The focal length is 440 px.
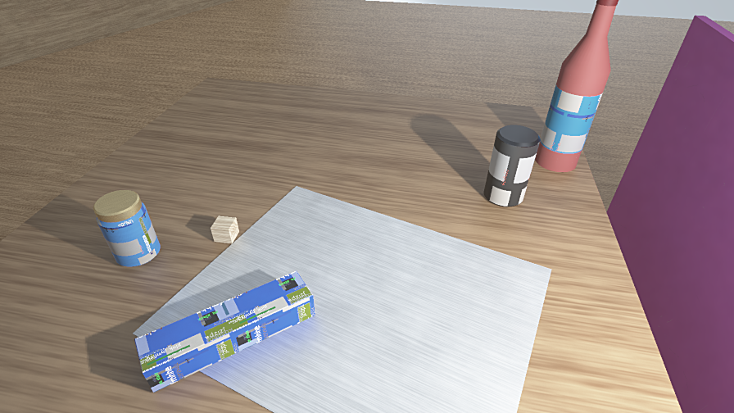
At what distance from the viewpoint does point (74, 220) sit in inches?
27.23

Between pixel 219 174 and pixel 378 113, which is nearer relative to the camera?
pixel 219 174

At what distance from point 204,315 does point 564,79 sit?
658 millimetres

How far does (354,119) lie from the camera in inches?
38.36

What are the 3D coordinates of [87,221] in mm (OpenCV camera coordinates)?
(-442, 24, 689)

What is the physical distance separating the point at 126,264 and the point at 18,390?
0.183 m

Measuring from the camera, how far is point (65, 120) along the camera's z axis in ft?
7.924

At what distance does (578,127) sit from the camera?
2.479 ft

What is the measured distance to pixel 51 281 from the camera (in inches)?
23.24

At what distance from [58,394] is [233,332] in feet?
0.630

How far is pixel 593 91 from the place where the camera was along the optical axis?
716mm

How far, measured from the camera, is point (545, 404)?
1.516ft

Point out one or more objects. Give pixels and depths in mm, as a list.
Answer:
- can [511, 165]: 675 mm
- bottle [577, 94]: 723 mm
- box [223, 330]: 482 mm
- jar [127, 228]: 568 mm

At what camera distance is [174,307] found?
0.556 meters

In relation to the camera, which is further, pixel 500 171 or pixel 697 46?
pixel 697 46

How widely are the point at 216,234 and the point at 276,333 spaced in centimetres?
19.7

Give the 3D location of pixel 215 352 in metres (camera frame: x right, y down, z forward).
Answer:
(-0.169, 0.163, 0.485)

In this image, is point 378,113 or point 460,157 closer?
point 460,157
